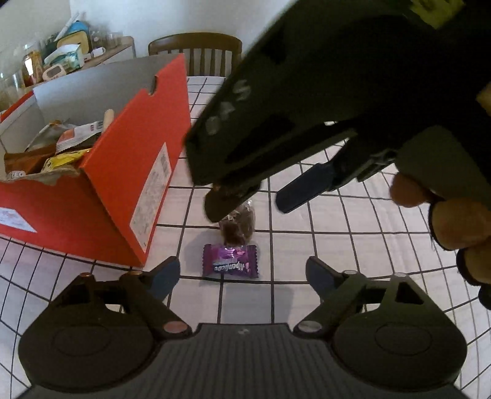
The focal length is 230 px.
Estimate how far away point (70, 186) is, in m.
0.088
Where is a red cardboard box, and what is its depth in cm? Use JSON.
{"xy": [99, 212], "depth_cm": 10.7}
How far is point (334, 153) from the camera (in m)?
0.270
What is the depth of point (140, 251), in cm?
15.5
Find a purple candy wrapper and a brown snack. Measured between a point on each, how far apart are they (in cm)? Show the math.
Purple candy wrapper: at (237, 261), depth ≈ 16.6 cm
Brown snack: at (237, 225), depth ≈ 16.5 cm
Gap in the image plane ≈ 2.7 cm
Depth gap = 16.6 - 16.5 = 0.1 cm
Straight-line distance = √(gap in the image plane² + depth gap²) = √(2.7² + 0.1²) = 2.7 cm
